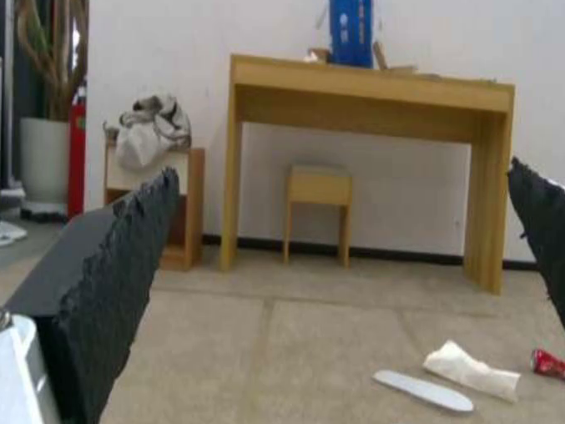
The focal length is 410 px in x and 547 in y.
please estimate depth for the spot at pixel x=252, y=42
roughly 230 cm
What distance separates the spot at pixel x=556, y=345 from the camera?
roughly 141 cm
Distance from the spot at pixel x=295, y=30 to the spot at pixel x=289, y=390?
roughly 164 cm
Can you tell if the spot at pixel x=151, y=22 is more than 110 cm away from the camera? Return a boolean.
true
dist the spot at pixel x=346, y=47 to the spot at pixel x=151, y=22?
roughly 116 cm
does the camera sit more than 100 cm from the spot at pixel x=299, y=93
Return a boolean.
true
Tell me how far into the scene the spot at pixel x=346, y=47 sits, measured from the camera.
roughly 190 cm
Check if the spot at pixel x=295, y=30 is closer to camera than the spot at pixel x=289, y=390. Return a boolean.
false
